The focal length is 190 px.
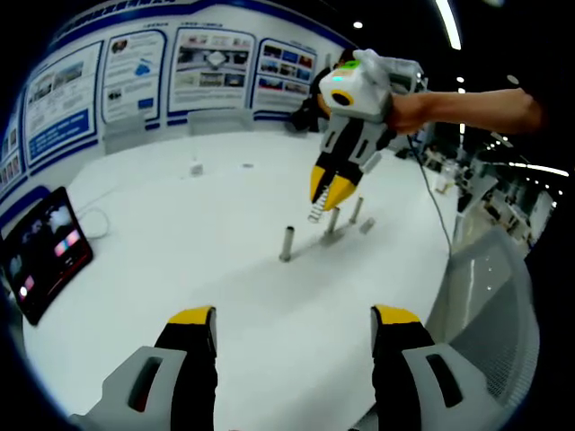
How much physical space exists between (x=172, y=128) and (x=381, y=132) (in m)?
2.156

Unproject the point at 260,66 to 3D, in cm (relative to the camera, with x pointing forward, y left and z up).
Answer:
(174.5, 36.8, 185.4)

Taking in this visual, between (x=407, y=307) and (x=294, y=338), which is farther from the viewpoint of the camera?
(x=407, y=307)

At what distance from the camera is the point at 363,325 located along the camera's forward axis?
201 mm

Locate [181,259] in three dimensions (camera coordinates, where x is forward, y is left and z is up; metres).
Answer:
(0.241, 0.159, -0.058)

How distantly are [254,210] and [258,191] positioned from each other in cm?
8.3

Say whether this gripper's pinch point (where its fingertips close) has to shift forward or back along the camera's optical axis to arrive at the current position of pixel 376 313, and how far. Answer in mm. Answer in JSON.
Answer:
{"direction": "back", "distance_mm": 24}

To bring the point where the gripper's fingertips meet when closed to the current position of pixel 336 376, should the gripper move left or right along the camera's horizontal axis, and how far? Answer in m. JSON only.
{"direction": "right", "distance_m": 0.044}

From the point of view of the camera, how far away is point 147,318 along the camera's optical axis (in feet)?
0.510

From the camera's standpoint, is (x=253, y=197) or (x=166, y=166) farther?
(x=166, y=166)

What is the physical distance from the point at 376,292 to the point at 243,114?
1.165 meters

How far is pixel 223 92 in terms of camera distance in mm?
1716

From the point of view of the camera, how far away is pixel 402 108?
18.3 cm

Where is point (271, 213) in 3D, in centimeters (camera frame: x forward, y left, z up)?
(37.6, 3.7, 1.3)

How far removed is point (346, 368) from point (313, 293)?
110 millimetres

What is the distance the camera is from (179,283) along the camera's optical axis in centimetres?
20.9

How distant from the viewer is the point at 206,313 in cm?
8.0

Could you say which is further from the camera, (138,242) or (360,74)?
(138,242)

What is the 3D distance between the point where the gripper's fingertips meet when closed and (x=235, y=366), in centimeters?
10.9

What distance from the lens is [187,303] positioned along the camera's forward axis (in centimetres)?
18.9

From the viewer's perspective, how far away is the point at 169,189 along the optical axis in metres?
0.391

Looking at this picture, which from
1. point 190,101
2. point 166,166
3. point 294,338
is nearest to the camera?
point 294,338

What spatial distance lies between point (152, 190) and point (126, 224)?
13.8cm

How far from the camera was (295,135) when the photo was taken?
1107 millimetres

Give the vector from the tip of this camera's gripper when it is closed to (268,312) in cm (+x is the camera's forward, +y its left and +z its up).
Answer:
(8.9, 3.0, -4.9)

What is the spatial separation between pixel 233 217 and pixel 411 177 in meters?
0.961

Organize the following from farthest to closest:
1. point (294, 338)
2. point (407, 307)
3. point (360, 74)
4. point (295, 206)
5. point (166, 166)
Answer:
point (166, 166) > point (295, 206) > point (407, 307) > point (294, 338) > point (360, 74)
